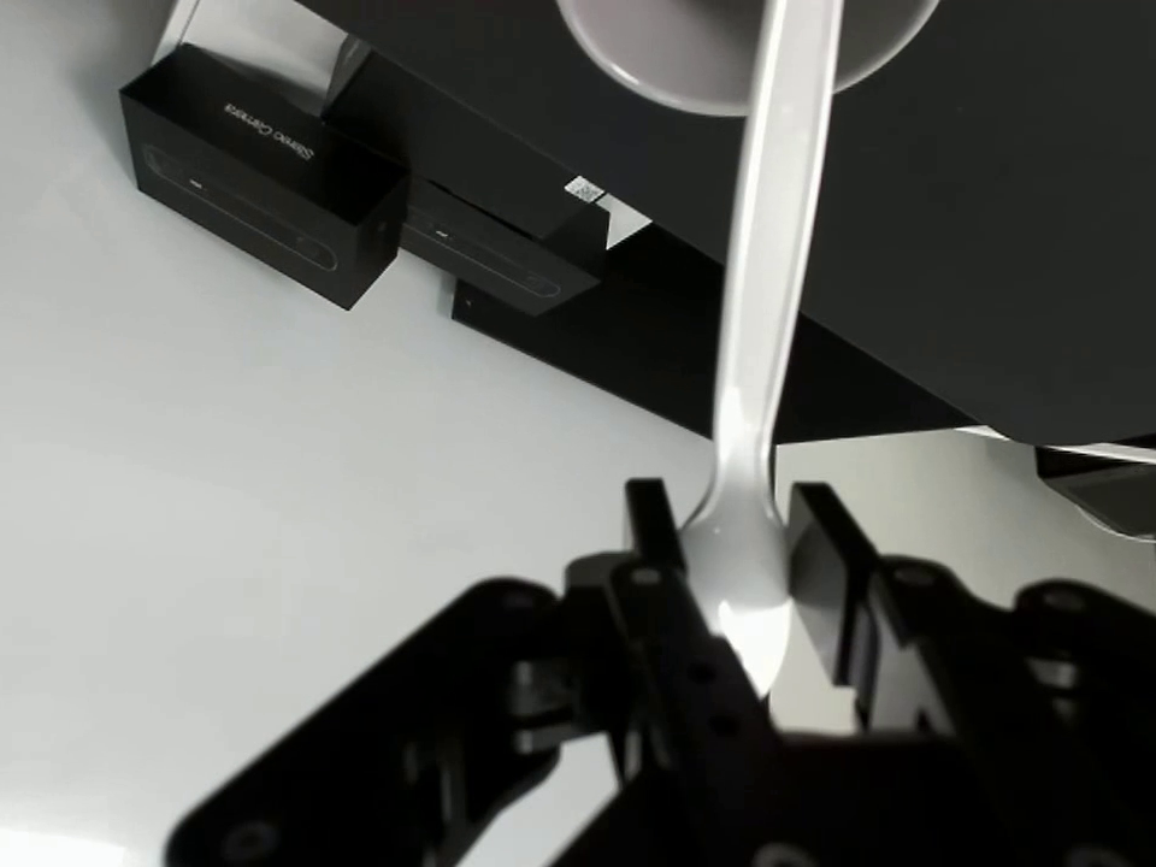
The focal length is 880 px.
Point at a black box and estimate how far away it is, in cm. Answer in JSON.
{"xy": [289, 190], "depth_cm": 64.2}
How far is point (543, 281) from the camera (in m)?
0.806
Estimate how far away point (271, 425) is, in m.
0.768
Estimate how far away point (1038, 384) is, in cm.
63.3
